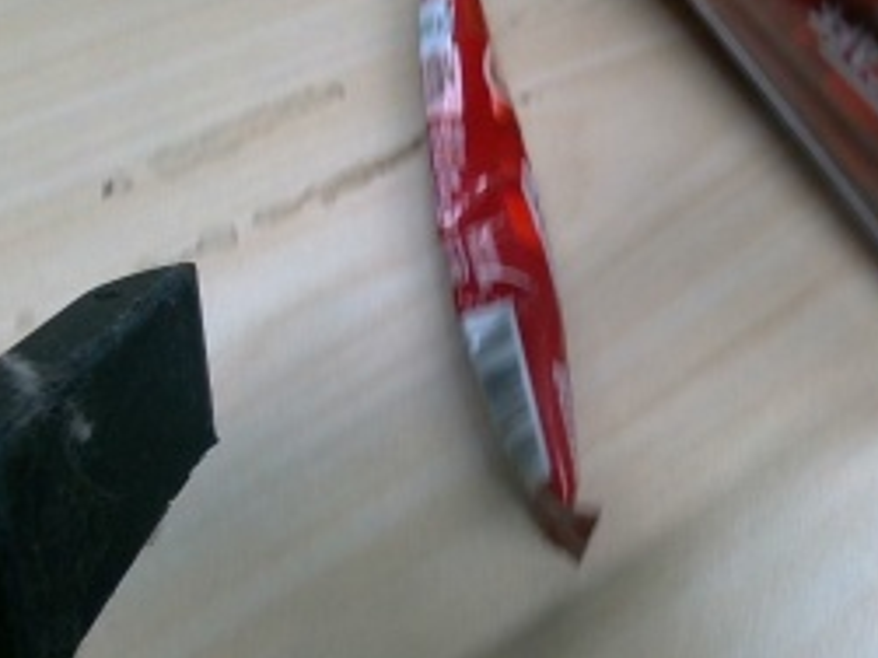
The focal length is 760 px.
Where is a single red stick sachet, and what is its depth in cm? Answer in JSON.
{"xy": [491, 222], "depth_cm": 14.2}
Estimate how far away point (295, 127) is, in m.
0.171
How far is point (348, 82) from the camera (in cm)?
17.8
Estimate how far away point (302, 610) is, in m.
0.123
